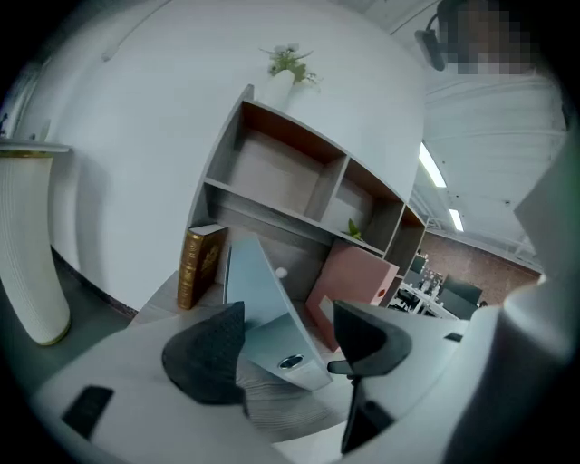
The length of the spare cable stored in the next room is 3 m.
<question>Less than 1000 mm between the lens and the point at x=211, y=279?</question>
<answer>Yes.</answer>
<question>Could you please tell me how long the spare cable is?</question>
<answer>The spare cable is 3 m long.</answer>
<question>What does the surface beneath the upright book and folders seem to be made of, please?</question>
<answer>It seems to be made of grey wood or a wood-look laminate.</answer>
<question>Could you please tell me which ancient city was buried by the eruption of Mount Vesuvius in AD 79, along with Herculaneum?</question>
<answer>Pompeii</answer>
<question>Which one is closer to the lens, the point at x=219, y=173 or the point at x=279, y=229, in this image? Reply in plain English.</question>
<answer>It's the point at x=219, y=173.</answer>
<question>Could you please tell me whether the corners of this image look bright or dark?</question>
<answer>Dark, nearly black</answer>
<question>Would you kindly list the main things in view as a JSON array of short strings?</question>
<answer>["shelf unit", "brown book with gold decoration", "light blue binder", "pink binder", "white vase with flowers", "white fluted pedestal", "black gripper fingers", "ceiling lights"]</answer>
